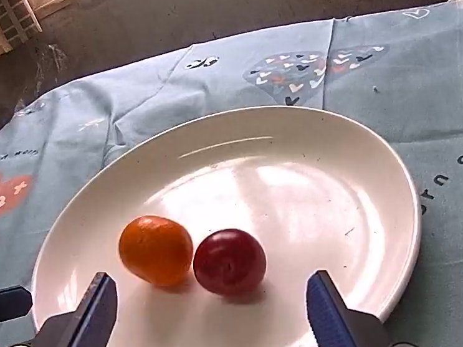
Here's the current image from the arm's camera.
If this photo were printed and then turned round through a half circle, which side would the white plate at pixel column 328, row 198 be on, left or right?
Left
Pushing it away from the image centre, which direction does the white plate at pixel column 328, row 198 go: left or right?
Right
